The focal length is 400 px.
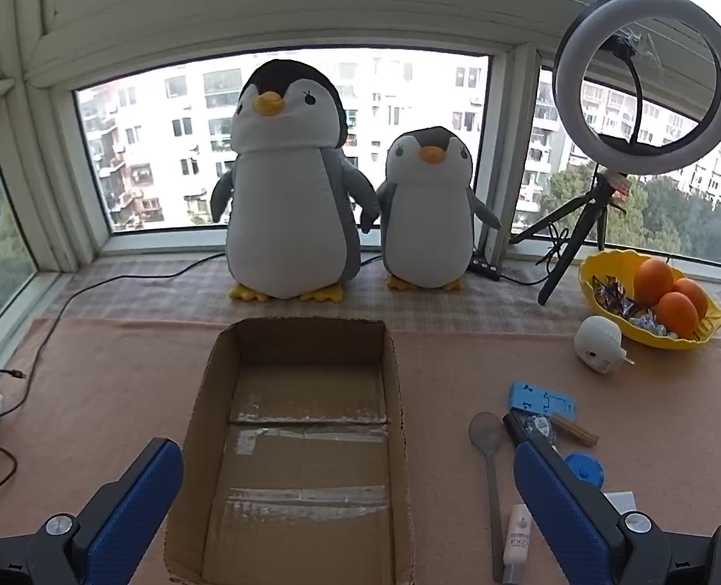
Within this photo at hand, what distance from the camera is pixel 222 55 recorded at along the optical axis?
1.464 feet

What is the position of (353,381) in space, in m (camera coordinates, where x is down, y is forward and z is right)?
(0.092, 0.401, -0.007)

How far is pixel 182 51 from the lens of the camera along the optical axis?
0.413m

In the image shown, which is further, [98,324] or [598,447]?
[98,324]

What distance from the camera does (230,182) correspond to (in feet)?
1.566

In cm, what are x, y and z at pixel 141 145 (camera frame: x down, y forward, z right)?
(-24.6, 53.8, -35.0)

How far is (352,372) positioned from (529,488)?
1.072 ft

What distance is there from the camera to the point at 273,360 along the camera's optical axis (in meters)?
0.411

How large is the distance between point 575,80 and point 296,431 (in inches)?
17.72

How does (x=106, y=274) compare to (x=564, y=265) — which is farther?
(x=106, y=274)

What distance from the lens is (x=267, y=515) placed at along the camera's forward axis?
11.10 inches

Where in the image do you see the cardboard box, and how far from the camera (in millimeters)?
(293, 450), 335 millimeters

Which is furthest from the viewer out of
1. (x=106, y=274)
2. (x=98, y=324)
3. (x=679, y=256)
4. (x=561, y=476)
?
(x=679, y=256)

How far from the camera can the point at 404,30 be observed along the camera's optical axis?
0.399 metres

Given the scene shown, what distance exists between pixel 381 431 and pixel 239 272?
281 mm

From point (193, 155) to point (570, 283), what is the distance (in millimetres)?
626

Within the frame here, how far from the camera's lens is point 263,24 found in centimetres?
38.4

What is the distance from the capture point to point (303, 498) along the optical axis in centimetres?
29.7
